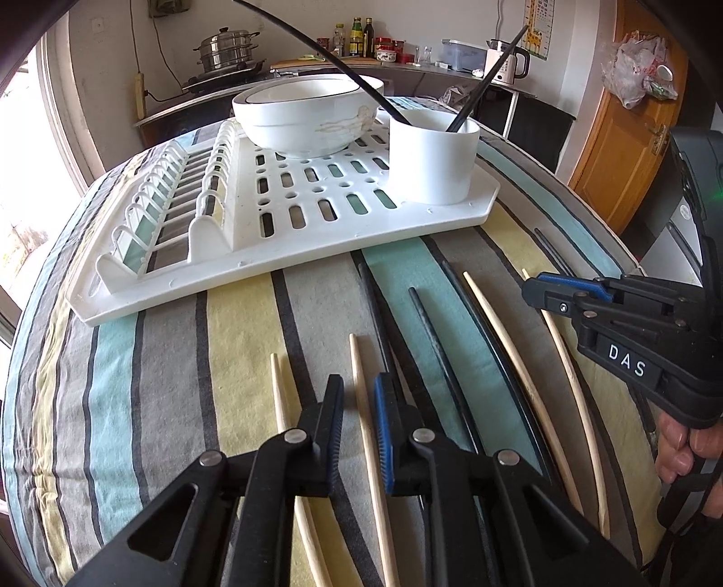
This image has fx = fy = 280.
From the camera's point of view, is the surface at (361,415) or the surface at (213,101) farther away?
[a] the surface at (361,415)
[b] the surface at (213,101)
b
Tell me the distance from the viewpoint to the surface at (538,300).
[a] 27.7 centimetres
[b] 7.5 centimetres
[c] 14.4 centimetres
c
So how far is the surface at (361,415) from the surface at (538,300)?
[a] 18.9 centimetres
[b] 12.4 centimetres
b
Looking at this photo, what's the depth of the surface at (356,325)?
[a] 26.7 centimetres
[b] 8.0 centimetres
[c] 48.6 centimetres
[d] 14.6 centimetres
d
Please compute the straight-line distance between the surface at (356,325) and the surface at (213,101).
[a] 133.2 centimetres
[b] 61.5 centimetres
a
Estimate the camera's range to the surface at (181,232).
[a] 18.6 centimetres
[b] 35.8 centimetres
a
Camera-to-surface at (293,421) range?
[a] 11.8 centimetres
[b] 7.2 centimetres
a
